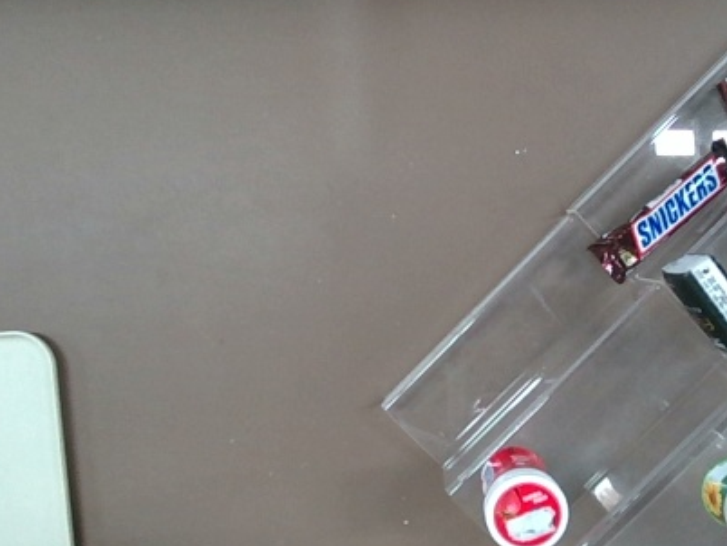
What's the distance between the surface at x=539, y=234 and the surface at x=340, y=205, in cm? 17.2 cm
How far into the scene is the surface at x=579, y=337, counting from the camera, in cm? 60.0 cm
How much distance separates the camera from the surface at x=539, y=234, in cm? 60.8 cm
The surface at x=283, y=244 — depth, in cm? 62.6 cm
